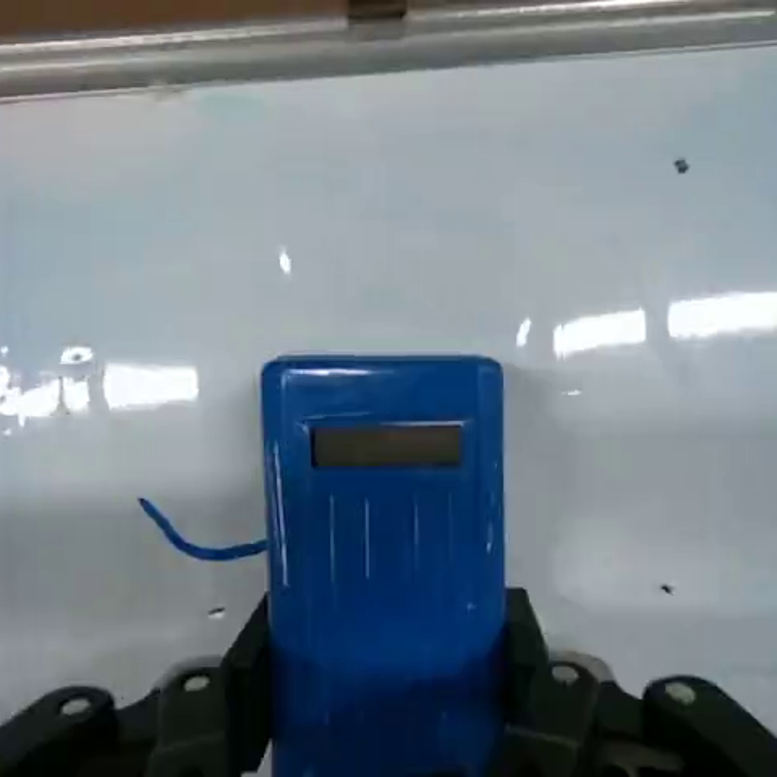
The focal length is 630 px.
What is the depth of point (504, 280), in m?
0.170
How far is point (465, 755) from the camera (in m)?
0.127
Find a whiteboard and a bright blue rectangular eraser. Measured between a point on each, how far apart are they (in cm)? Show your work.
Whiteboard: at (693, 246), depth ≈ 17.0 cm
Bright blue rectangular eraser: at (384, 445), depth ≈ 12.3 cm
Gap in the image plane ≈ 9.5 cm
Depth gap = 17.0 − 12.3 = 4.7 cm
Distance = √(gap in the image plane² + depth gap²) = √(9.5² + 4.7²) = 10.6 cm
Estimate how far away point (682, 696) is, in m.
0.098
